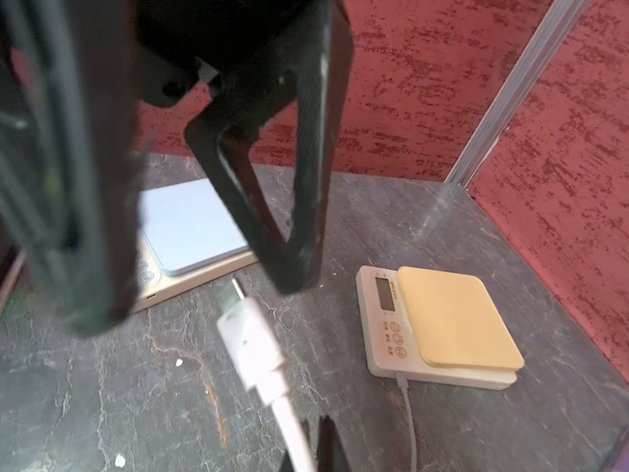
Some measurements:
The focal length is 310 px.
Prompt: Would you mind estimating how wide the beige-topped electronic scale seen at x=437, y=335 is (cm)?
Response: 17.7

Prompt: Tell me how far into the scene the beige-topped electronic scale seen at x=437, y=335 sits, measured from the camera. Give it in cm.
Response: 33.8

